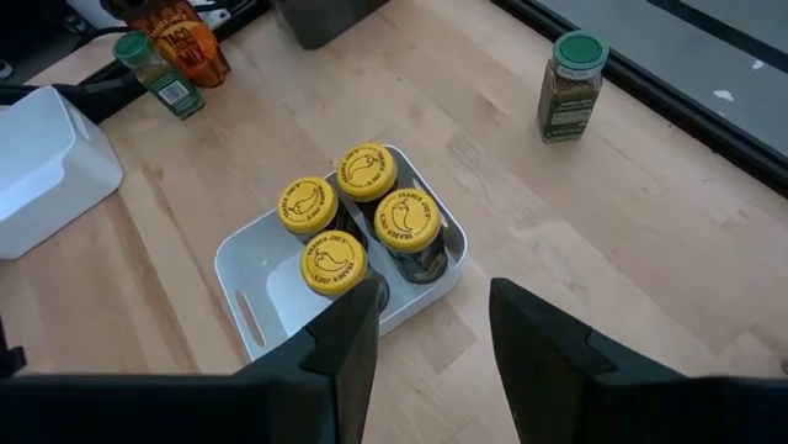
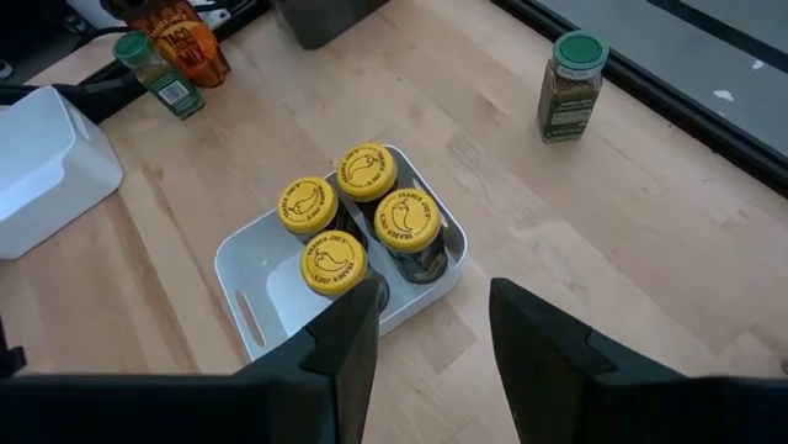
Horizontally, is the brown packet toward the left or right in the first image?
left
